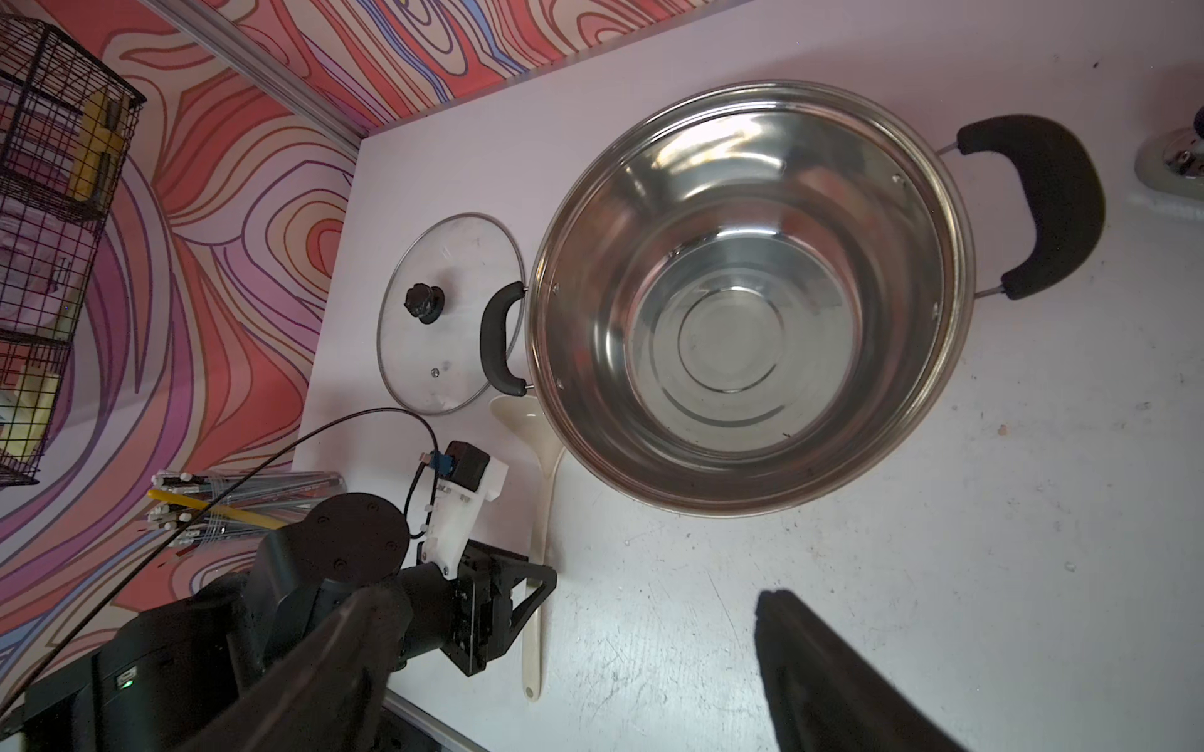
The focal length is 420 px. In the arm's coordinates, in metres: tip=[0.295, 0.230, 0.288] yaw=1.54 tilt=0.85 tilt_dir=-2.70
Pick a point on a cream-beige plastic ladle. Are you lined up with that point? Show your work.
Cream-beige plastic ladle: at (516, 411)
Spot straight below the gripper: (744, 533)
Error right in the image: about -0.226 m
Error up in the image: about 0.110 m
Image right, in the arm's axes = (cos(yaw), sin(yaw)) = (cos(1.54), sin(1.54)) = (0.031, 1.000)
Image up, in the arm's axes = (-sin(yaw), cos(yaw)) = (-1.000, 0.031)
Move = error right * image right + error up * image up = -0.226 * (0.031, 1.000) + 0.110 * (-1.000, 0.031) = (-0.117, -0.223) m
Target = tip + move = (0.295, 0.230) + (-0.117, -0.223) = (0.178, 0.007) m
Distance to move = sqrt((-0.117)^2 + (-0.223)^2) = 0.252 m
Lined up (within 0.02 m)? 0.252 >= 0.02, so no
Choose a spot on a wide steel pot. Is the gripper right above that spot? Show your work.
Wide steel pot: at (750, 296)
Spot straight below the gripper: (744, 533)
Error right in the image: about 0.022 m
Error up in the image: about 0.184 m
Image right, in the arm's axes = (cos(yaw), sin(yaw)) = (cos(1.54), sin(1.54)) = (0.031, 1.000)
Image up, in the arm's axes = (-sin(yaw), cos(yaw)) = (-1.000, 0.031)
Move = error right * image right + error up * image up = 0.022 * (0.031, 1.000) + 0.184 * (-1.000, 0.031) = (-0.183, 0.028) m
Target = tip + move = (0.295, 0.230) + (-0.183, 0.028) = (0.112, 0.258) m
Distance to move = sqrt((-0.183)^2 + 0.028^2) = 0.185 m
Lined up (within 0.02 m)? 0.185 >= 0.02, so no
